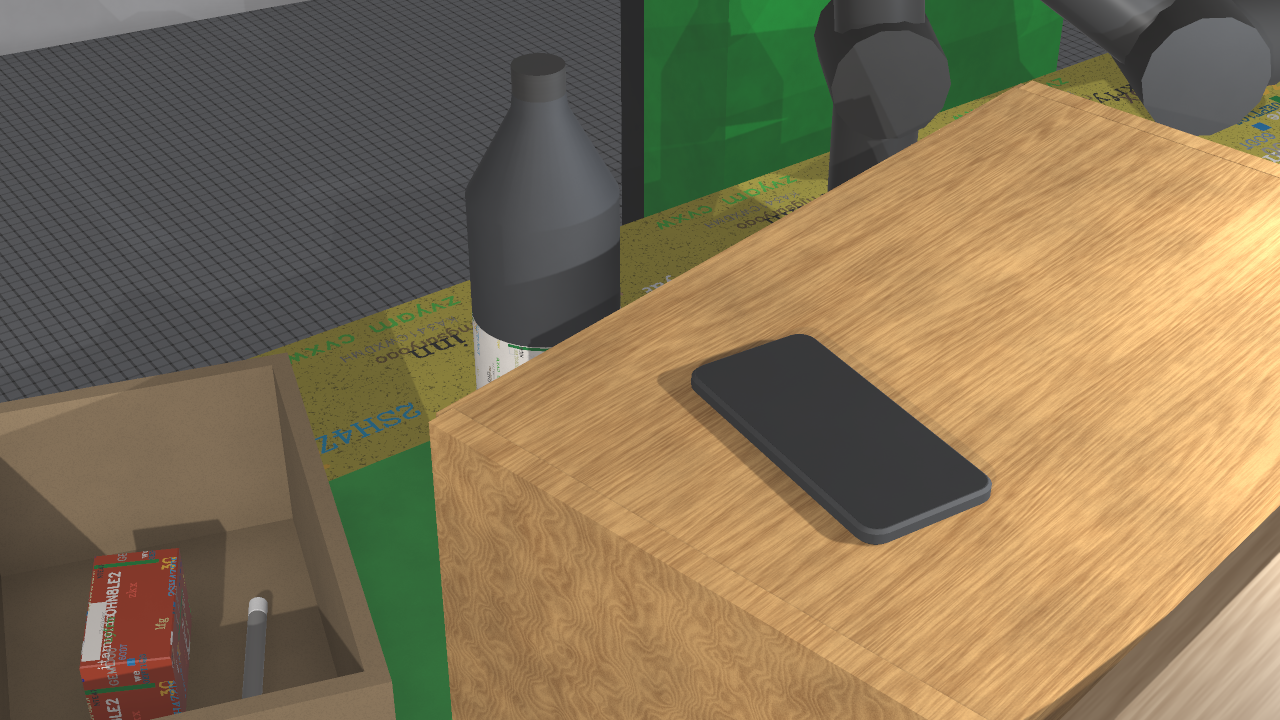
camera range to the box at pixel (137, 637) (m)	0.975
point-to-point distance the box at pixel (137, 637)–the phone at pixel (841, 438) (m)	0.421
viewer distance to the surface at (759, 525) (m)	0.752
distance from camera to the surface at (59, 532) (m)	1.097
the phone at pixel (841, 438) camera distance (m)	0.789
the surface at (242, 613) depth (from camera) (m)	1.072
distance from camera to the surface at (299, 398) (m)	1.053
